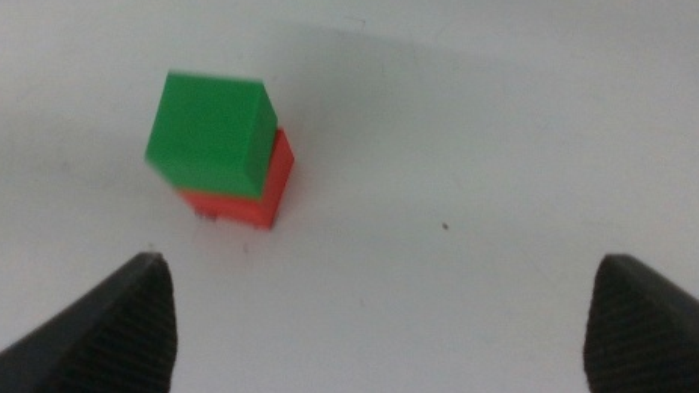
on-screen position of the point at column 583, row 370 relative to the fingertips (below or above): below
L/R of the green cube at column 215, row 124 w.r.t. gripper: left
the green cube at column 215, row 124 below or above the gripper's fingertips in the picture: above
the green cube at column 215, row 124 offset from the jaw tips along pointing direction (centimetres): 22.4
